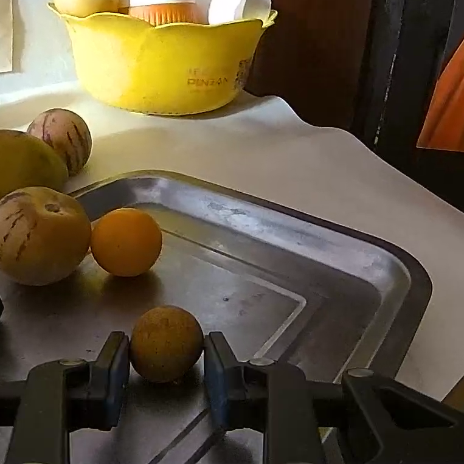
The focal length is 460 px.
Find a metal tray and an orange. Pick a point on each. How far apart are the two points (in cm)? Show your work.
Metal tray: at (314, 294), depth ~ 20.0 cm
Orange: at (125, 241), depth ~ 20.2 cm
Gap in the image plane ~ 8.9 cm
Depth gap = 20.2 - 20.0 = 0.2 cm
Distance = sqrt(gap in the image plane**2 + depth gap**2) = sqrt(8.9**2 + 0.2**2) = 8.9 cm
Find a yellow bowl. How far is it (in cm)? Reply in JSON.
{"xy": [135, 66], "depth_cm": 35.6}
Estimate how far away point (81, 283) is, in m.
0.211
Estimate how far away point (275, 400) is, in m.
0.079
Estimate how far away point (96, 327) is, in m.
0.187
